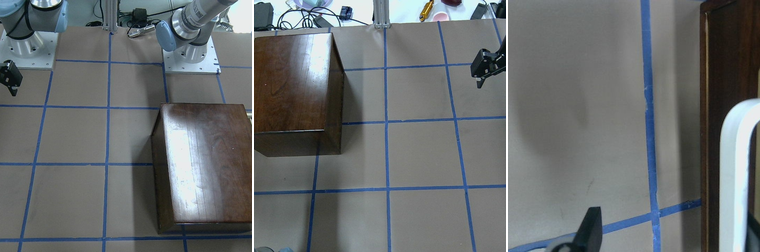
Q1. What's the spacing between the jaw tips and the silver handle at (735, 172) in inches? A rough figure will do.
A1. 2

